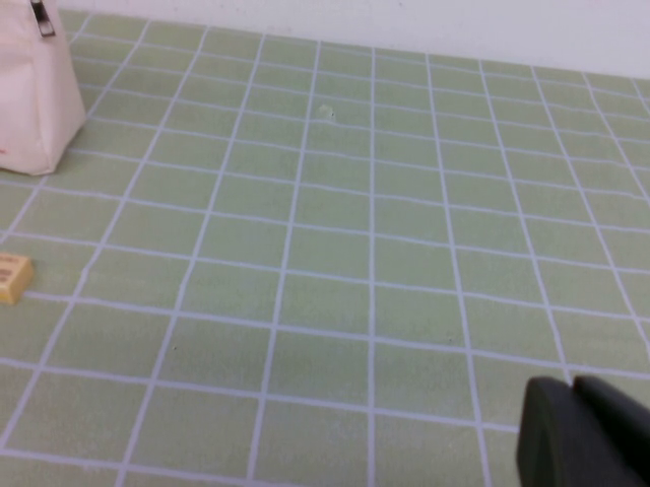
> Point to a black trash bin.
I can't find the black trash bin in this picture.
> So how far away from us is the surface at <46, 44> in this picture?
306 mm
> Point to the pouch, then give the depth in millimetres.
<36, 96>, 304 mm
